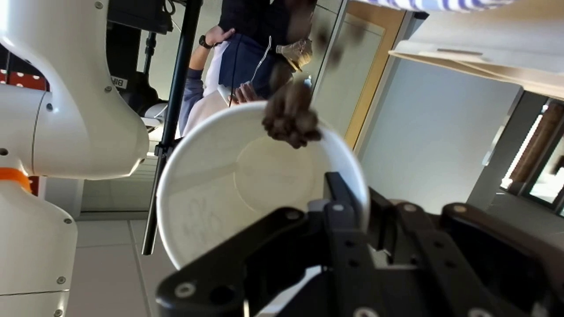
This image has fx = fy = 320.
1. What's the depth to the surface at <437, 193>? Reply in plain English.
I'd estimate 10.1 ft.
2. I need to know which of the surface at <342, 101> and the surface at <447, 193> is farther from the camera. Reply in plain English.
The surface at <342, 101> is deeper.
3. Which one is closer up, the surface at <167, 141> or the surface at <378, 112>? Reply in plain English.
The surface at <167, 141> is in front.
4. Distance between the surface at <342, 101> and the surface at <437, 193> please
Reply in plain English.
4.9 ft or so.
5. How far back from the lens is the surface at <10, 130>? Reply in plain English.
The surface at <10, 130> sits about 1.3 ft away.
